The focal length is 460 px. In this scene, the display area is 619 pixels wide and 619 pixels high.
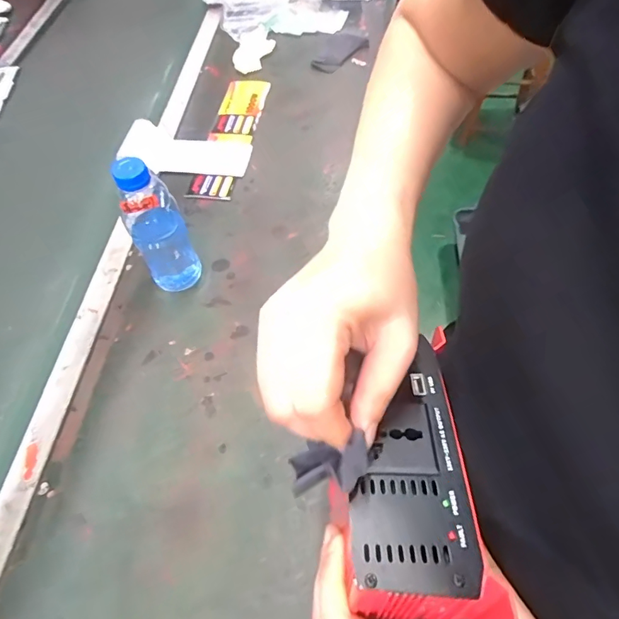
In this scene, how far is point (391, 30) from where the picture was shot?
33.9 centimetres

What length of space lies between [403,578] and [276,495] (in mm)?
352

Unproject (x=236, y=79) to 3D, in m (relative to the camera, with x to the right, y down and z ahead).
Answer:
(-0.148, -0.464, 0.923)

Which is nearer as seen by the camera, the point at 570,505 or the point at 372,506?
the point at 570,505

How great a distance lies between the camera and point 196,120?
2.851 ft

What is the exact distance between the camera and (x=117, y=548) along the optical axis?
19.49 inches

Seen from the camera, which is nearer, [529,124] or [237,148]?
[529,124]

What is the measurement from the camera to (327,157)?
0.816 m

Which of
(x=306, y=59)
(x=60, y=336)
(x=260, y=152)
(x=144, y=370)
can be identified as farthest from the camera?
(x=306, y=59)

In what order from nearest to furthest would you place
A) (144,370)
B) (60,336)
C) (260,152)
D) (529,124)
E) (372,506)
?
(529,124) → (372,506) → (144,370) → (60,336) → (260,152)

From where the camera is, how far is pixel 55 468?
536 mm

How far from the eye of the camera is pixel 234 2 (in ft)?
3.306

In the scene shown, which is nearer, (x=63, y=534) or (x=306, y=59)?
(x=63, y=534)

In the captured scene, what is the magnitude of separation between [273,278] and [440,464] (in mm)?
482

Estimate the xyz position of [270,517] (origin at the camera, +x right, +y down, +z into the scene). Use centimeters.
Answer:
(-4.4, 23.4, 51.3)

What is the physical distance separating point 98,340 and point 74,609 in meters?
0.315

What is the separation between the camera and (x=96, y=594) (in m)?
0.472

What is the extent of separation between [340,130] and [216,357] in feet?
1.626

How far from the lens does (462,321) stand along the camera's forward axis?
8.76 inches

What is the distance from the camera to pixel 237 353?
0.614 metres

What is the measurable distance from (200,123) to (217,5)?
1.300 ft

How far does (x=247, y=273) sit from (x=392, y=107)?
16.33 inches

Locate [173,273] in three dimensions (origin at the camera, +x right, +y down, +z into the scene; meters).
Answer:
(-0.195, -0.051, 0.657)
